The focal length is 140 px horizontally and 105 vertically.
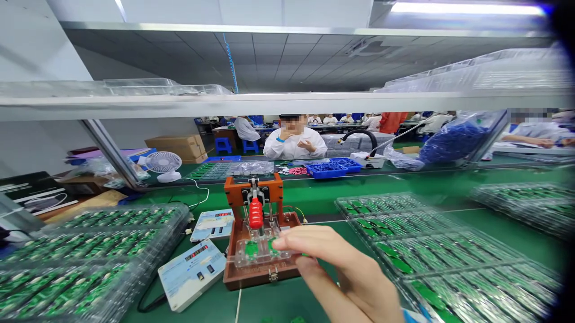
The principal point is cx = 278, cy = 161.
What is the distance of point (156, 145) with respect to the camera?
1.92 meters

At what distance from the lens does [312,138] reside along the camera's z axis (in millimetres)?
1163

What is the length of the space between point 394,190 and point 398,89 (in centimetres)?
104.9

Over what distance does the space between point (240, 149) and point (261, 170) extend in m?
3.52

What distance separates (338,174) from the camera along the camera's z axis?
79.4 cm

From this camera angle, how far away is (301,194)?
1.04m

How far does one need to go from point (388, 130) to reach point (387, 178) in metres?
3.57

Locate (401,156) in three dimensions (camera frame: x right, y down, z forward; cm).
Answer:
(88.2, -4.5, 101.2)

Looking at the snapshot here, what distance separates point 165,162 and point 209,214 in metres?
0.55

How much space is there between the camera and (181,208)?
479 millimetres

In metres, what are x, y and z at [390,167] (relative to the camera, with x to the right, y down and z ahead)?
(0.767, 0.055, 0.975)

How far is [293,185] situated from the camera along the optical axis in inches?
40.44

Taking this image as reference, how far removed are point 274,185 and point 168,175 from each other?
85.5 cm

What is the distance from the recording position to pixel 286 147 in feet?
3.82

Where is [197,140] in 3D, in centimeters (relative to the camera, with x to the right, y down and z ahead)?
(-129.9, -43.5, 222.3)

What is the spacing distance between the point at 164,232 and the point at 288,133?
952 mm

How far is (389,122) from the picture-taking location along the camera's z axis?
3.47 meters

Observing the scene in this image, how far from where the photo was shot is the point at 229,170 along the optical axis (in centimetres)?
88.0
